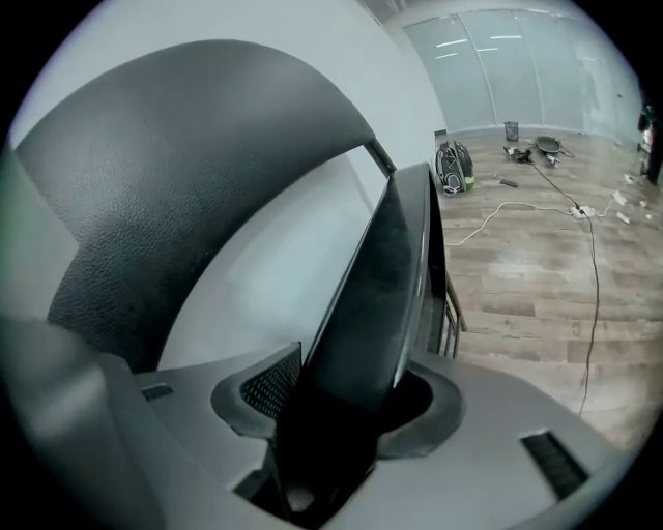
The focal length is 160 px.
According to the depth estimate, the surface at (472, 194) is 100 centimeters from the camera.
